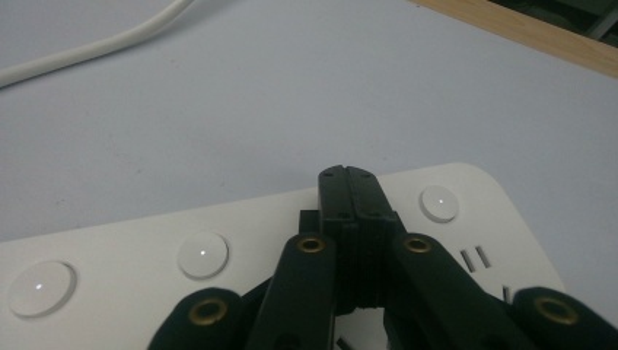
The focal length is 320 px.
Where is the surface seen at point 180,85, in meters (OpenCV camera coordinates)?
(-0.071, -0.049, 0.174)

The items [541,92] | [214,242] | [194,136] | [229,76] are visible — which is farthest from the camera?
[541,92]

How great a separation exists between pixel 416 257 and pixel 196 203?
102mm

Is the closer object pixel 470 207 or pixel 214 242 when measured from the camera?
pixel 214 242

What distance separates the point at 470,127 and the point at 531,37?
164 millimetres

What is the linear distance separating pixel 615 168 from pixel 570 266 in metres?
0.085

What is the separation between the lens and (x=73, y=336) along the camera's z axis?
0.270ft

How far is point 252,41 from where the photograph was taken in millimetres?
203

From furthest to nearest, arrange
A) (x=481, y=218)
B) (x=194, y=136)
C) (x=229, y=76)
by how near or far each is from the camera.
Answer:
(x=229, y=76) → (x=194, y=136) → (x=481, y=218)

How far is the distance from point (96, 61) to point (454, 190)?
0.640 ft

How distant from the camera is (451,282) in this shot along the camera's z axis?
0.192ft

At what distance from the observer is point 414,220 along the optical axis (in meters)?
0.115

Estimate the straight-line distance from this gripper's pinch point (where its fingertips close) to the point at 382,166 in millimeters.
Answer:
59

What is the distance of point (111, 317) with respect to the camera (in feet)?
0.281

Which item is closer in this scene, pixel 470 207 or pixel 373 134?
pixel 470 207

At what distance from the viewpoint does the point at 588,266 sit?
0.149m

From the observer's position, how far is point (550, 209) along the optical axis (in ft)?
0.536

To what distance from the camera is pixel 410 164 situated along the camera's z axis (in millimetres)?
166

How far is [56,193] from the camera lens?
13.2 centimetres

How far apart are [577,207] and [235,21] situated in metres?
0.232

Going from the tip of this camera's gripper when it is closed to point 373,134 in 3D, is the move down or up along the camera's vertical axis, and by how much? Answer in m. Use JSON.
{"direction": "up", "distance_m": 0.028}

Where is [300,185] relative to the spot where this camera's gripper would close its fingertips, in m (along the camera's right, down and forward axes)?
(-0.012, -0.001, 0.038)

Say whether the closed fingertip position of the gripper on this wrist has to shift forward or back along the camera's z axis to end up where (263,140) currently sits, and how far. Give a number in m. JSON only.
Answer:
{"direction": "forward", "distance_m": 0.049}

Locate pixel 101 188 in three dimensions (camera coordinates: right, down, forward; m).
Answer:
(-0.089, 0.006, 0.136)

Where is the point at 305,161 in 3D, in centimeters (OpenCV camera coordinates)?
(-0.2, -0.7, 15.8)

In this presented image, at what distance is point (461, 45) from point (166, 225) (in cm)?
23.3

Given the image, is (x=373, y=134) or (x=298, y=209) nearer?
(x=298, y=209)
